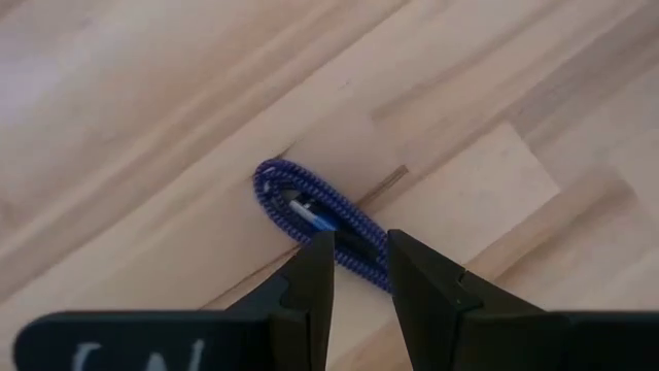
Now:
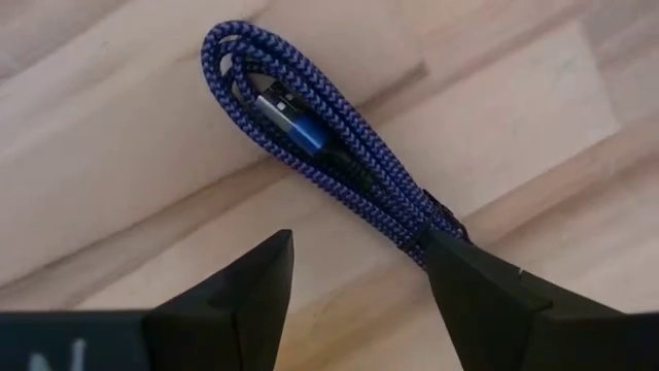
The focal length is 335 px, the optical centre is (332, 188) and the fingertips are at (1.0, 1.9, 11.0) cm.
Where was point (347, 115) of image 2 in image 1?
[351, 209]
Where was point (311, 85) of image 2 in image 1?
[325, 191]
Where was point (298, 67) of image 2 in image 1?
[315, 181]
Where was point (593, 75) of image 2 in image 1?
[528, 156]
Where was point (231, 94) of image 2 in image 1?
[271, 204]
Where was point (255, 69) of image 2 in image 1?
[288, 186]
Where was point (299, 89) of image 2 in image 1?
[317, 194]
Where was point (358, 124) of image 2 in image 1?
[359, 213]
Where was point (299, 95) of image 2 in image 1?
[318, 198]
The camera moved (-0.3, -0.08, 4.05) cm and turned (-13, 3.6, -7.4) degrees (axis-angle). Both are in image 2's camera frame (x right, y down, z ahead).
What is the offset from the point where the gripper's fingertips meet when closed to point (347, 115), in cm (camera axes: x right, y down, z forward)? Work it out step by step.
In image 1: (351, 209)
Lens distortion: small
Corrected for the turn = (351, 209) rotated by (13, -3.6, 7.4) degrees = (332, 134)
Disparity in y = 134 - 115 = 19 px
Pixels from centre = 134 - 188 = -54 px
Depth = (focal length * move down - pixels from centre * move ahead) / disparity = (335 * (-0.08) - (-54) * 4.05) / 19 = (-26.8 - (-218.7)) / 19 = 191.9 / 19 = 10.1 cm
Right of the camera = (x - centre x) * depth / focal length = (347 - 332) * 10.1 / 335 = 0.5 cm
Down from the camera = (y - centre y) * depth / focal length = (115 - 188) * 10.1 / 335 = -2.2 cm
Offset = (right, down, depth) - fingertips = (0.5, -2.2, 10.1) - (1.0, 1.9, 11.0) = (-0.5, -4.1, -0.9) cm
Would closing now pinch that exact spot? no
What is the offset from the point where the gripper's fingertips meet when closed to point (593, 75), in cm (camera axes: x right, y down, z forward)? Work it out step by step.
In image 1: (528, 156)
Lens distortion: small
Corrected for the turn = (528, 156) rotated by (13, -3.6, 7.4) degrees = (515, 104)
Disparity in x = 515 - 593 = -78 px
Pixels from centre = 515 - 332 = 183 px
Depth = (focal length * move right - pixels from centre * move ahead) / disparity = (335 * (-0.3) - 183 * 4.05) / (-78) = (-100.5 - 741.15) / (-78) = -841.65 / (-78) = 10.8 cm
Right of the camera: about 8.6 cm
Down from the camera: about -3.7 cm
Offset = (right, down, depth) - fingertips = (8.6, -3.7, 10.8) - (1.0, 1.9, 11.0) = (7.6, -5.6, -0.2) cm
Would closing now pinch that exact spot? no
